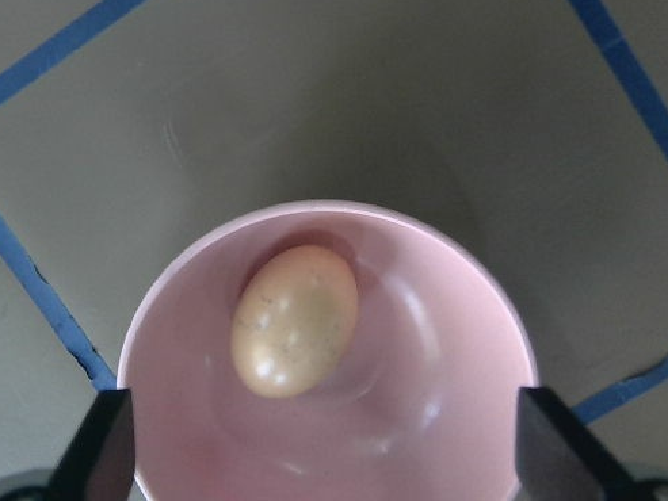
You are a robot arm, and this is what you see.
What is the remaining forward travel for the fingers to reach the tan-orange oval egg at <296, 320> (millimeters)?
around 59mm
